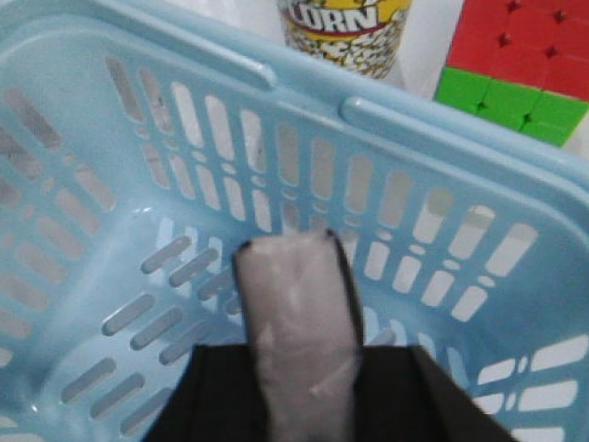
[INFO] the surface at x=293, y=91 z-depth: 261 mm
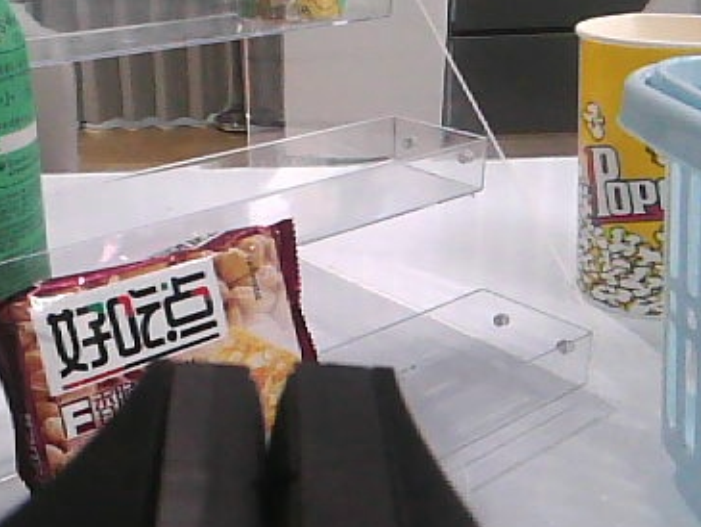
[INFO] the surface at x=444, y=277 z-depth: 682 mm
